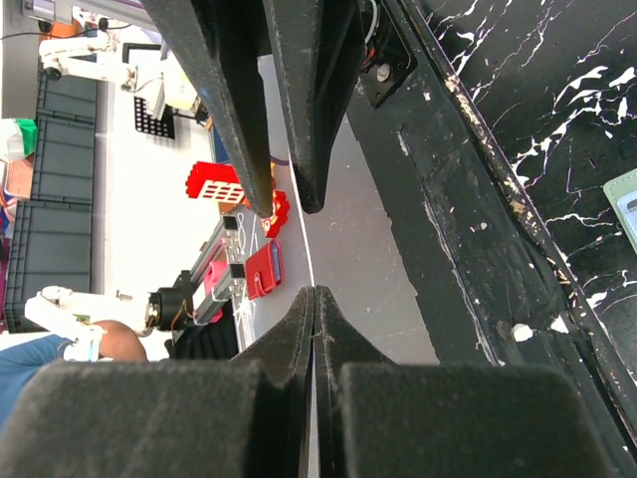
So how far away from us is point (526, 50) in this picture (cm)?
30.4 cm from the camera.
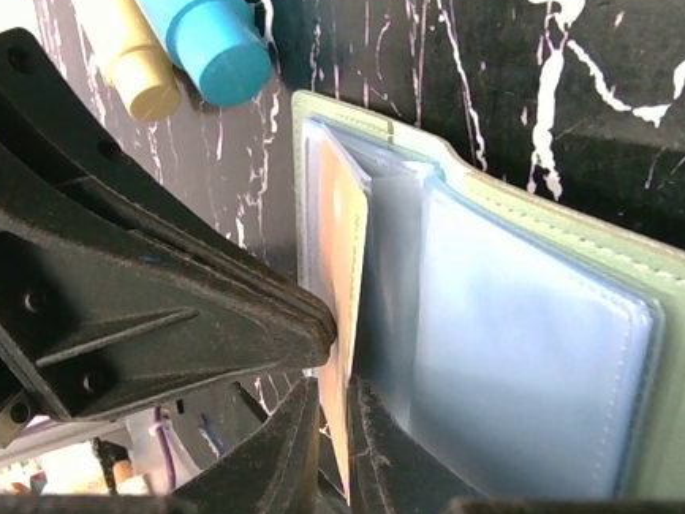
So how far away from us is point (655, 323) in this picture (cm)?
8.2 cm from the camera.
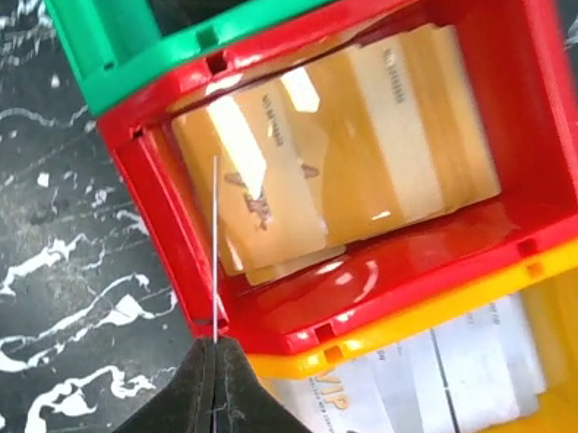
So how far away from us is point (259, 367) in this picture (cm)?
24.6 cm from the camera.
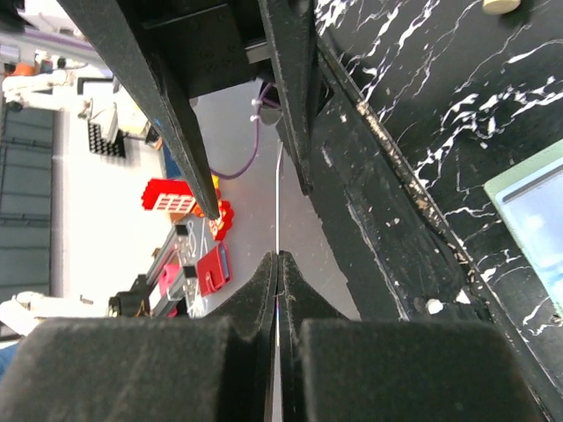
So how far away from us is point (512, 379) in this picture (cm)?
3.0 cm from the camera.
